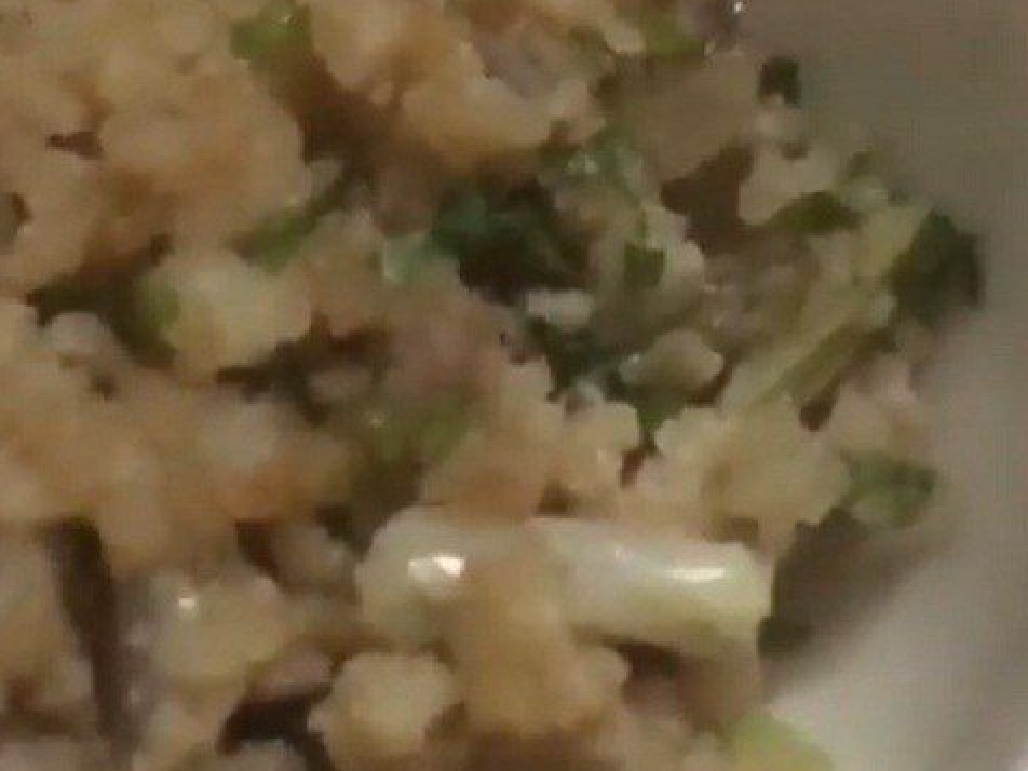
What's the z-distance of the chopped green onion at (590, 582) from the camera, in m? about 0.236 m
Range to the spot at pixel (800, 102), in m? about 0.267 m
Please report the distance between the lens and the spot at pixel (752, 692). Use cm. about 24.3 cm
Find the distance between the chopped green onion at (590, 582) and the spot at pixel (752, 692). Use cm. about 1.5 cm
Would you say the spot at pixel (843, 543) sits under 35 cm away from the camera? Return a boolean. true
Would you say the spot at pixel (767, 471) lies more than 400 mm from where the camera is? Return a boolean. false
